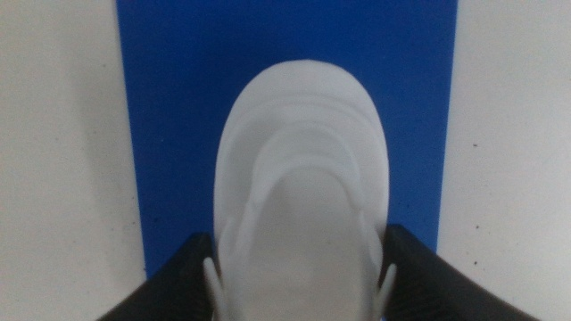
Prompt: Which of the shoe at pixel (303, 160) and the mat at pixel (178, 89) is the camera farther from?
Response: I'd go with the mat.

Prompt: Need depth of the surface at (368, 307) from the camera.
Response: 4.6 inches or so.

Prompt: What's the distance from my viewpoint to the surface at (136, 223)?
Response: Its depth is about 5.9 inches.

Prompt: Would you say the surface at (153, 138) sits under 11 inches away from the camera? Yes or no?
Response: Yes.

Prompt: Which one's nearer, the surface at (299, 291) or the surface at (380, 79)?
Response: The surface at (299, 291).

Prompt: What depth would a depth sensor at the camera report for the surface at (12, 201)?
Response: Approximately 5.7 inches.

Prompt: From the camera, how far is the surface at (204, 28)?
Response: Depth: 5.3 inches.

